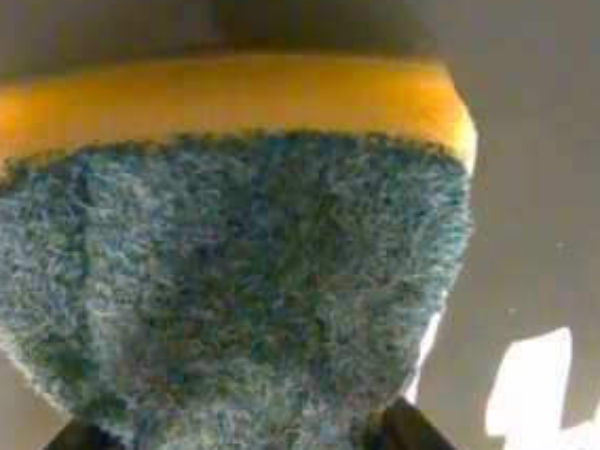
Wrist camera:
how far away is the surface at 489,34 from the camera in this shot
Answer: ~84 millimeters
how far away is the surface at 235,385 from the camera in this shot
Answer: ~75 millimeters
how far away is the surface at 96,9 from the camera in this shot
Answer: ~82 millimeters
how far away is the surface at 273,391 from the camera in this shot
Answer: ~75 millimeters
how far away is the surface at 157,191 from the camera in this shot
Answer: ~65 millimeters
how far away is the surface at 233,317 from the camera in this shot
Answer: ~71 millimeters
